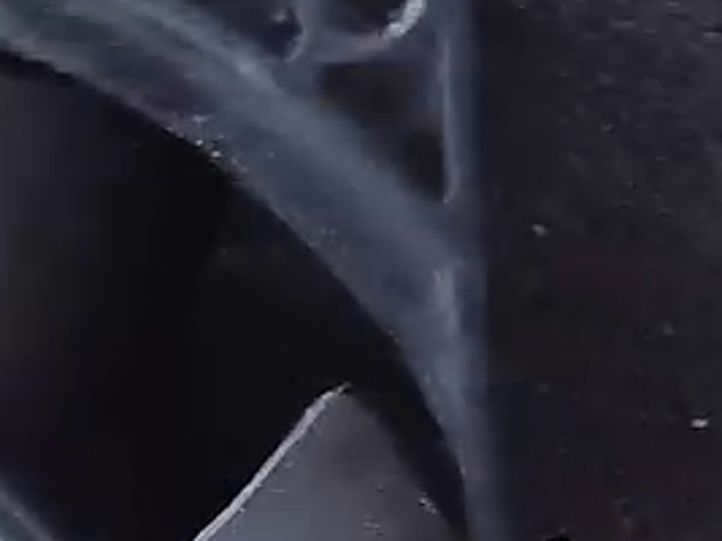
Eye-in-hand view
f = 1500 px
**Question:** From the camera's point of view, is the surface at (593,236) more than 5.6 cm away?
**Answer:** yep

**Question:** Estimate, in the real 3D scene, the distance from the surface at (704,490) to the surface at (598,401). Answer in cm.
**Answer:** 1.1

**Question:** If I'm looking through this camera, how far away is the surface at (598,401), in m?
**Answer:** 0.113

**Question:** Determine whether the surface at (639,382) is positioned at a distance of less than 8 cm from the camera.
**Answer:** nope

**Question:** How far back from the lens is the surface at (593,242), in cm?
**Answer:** 10.8

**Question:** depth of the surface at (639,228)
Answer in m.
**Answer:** 0.107

